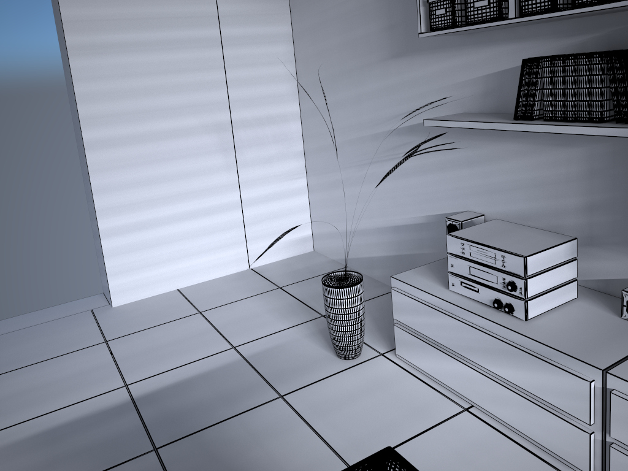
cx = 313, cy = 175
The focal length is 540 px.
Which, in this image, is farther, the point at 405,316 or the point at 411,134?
the point at 411,134

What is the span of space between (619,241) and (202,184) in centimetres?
280

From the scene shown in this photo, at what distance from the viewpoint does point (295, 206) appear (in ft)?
14.8

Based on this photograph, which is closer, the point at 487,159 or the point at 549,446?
the point at 549,446

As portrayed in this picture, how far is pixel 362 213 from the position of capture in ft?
12.8

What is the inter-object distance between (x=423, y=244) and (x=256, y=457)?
5.39 feet

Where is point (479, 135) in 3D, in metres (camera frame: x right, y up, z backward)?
(0.86, 0.21, -2.80)

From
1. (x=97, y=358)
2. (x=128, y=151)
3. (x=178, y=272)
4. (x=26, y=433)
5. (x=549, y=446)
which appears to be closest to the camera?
(x=549, y=446)

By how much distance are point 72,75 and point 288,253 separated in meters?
2.13

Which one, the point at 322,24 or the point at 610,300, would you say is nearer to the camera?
the point at 610,300

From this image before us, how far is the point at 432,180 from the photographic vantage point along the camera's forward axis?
3.18 m

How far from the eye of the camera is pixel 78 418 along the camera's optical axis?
257cm

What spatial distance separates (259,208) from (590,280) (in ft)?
8.42

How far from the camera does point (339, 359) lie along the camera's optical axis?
2.87m

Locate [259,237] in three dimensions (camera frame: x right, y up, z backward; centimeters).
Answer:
(-44, -50, -437)

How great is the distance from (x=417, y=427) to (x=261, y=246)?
233 cm

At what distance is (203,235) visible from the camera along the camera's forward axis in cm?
413

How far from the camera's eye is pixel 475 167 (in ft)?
9.41

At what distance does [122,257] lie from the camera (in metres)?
3.84

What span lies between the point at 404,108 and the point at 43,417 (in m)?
2.52

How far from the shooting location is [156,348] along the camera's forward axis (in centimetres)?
318

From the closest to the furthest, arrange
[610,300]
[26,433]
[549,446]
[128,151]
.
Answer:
[549,446]
[610,300]
[26,433]
[128,151]

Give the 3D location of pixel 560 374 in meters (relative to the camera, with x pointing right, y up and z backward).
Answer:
(0.87, -0.70, -1.91)
